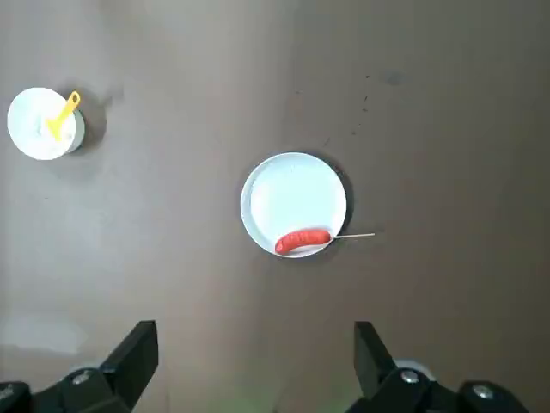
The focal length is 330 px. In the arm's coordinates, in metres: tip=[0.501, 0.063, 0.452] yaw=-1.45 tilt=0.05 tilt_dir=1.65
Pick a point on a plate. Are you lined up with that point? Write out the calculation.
Plate: at (291, 198)
Going straight down, the gripper lands at: (285, 210)
Gap right in the image ≈ 0.012 m
Gap up in the image ≈ 0.021 m
Image right, in the arm's axes = (cos(yaw), sin(yaw)) = (cos(-1.45), sin(-1.45)) = (0.121, -0.993)
Image up, in the arm's axes = (-sin(yaw), cos(yaw)) = (0.993, 0.121)
Move = gap right · image right + gap up · image up = 0.012 · (0.121, -0.993) + 0.021 · (0.993, 0.121) = (0.022, -0.009) m
Goal = tip + move = (0.501, 0.063) + (0.022, -0.009) = (0.523, 0.054) m
Length of the move = √(0.022² + (-0.009)²) = 0.024 m
Lined up (within 0.02 m)? 0.024 ≥ 0.02, so no
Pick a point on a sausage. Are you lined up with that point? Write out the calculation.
Sausage: at (302, 242)
Going straight down, the gripper lands at: (285, 210)
Gap right in the image ≈ 0.031 m
Gap up in the image ≈ -0.053 m
Image right, in the arm's axes = (cos(yaw), sin(yaw)) = (cos(-1.45), sin(-1.45)) = (0.121, -0.993)
Image up, in the arm's axes = (-sin(yaw), cos(yaw)) = (0.993, 0.121)
Move = gap right · image right + gap up · image up = 0.031 · (0.121, -0.993) + (-0.053) · (0.993, 0.121) = (-0.049, -0.037) m
Goal = tip + move = (0.501, 0.063) + (-0.049, -0.037) = (0.452, 0.026) m
Length of the move = √((-0.049)² + (-0.037)²) = 0.061 m
Lined up (within 0.02 m)? 0.061 ≥ 0.02, so no
